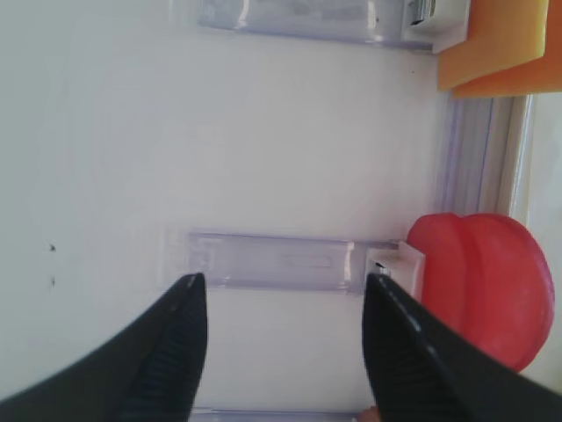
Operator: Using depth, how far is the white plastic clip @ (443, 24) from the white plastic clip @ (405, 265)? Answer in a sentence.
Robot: distance from the white plastic clip @ (443, 24) to the white plastic clip @ (405, 265) is roughly 128 mm
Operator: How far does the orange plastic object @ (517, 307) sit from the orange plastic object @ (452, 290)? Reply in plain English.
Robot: Straight-line distance, the orange plastic object @ (452, 290) to the orange plastic object @ (517, 307): 30 mm.
